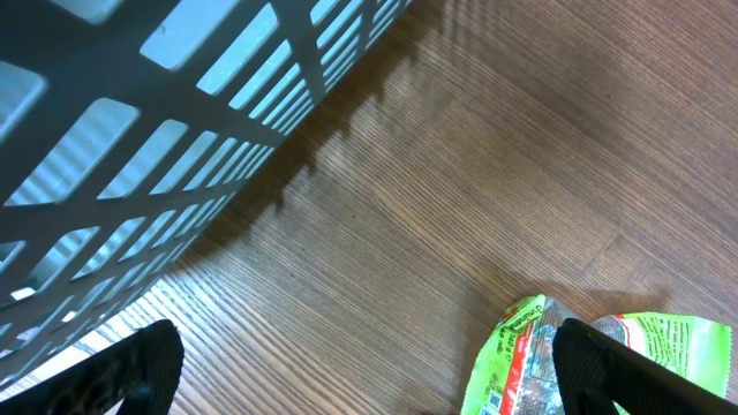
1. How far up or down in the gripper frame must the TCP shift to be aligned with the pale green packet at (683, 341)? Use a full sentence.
To line the gripper up with the pale green packet at (683, 341) in its own frame, it must move 0.131 meters down.
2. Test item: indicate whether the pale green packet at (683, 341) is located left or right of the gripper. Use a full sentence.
Measured against the claw, the pale green packet at (683, 341) lies right.
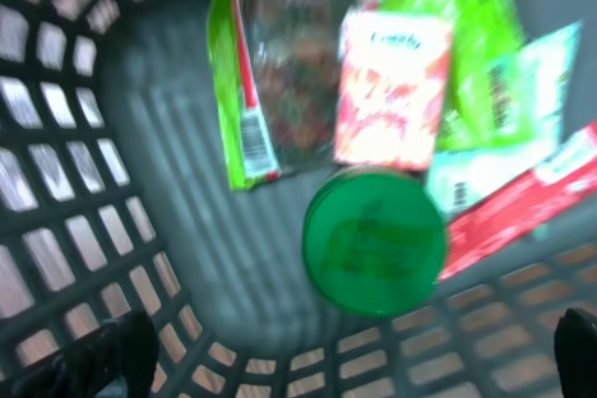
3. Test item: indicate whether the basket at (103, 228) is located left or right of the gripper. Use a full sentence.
Measured against the claw, the basket lies left.
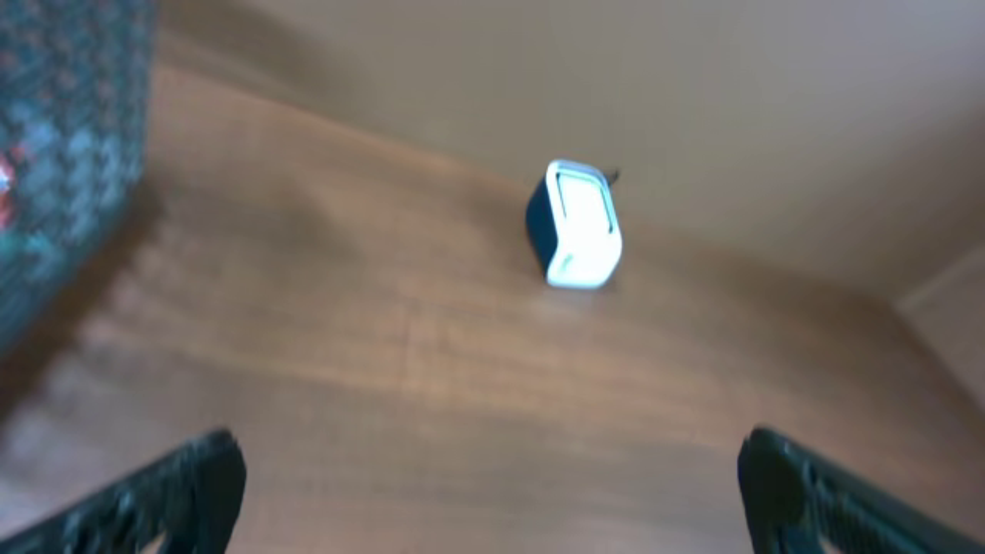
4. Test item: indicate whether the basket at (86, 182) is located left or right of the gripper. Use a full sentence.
Measured against the claw, the basket lies left.
